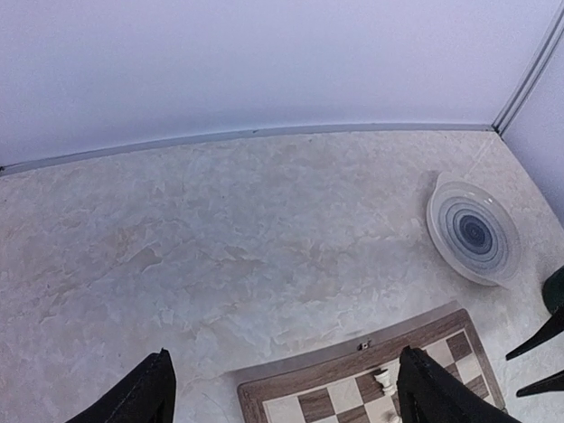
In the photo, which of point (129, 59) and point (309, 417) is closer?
point (309, 417)

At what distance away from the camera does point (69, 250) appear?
1.142ft

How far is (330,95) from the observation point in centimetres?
52.7

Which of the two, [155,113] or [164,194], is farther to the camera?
[155,113]

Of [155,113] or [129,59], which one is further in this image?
[155,113]

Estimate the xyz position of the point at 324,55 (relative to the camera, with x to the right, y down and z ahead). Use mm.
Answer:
(66, -244, 457)

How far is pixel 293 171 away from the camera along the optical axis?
0.47 m

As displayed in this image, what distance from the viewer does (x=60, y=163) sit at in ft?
1.41

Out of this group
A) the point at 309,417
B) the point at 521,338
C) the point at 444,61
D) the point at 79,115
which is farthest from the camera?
the point at 444,61

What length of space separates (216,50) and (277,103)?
14.7 cm

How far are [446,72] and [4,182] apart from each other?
828 mm

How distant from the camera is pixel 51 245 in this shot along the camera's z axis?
1.136 ft

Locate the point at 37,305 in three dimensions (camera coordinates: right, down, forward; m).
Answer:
(-0.298, 0.114, 0.298)

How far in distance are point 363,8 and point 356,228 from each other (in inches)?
12.83

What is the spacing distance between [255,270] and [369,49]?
0.39m

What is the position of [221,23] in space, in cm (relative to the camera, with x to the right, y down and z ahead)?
(-8.1, -25.3, 37.5)

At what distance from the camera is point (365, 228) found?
1.407ft

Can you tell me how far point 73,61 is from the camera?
0.34 meters

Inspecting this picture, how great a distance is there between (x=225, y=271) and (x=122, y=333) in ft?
0.46

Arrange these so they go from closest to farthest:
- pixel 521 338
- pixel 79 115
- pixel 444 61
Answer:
pixel 521 338 < pixel 79 115 < pixel 444 61

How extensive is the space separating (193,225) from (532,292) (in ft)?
1.75

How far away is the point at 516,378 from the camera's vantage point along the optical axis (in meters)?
0.31

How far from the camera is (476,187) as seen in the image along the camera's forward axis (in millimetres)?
485
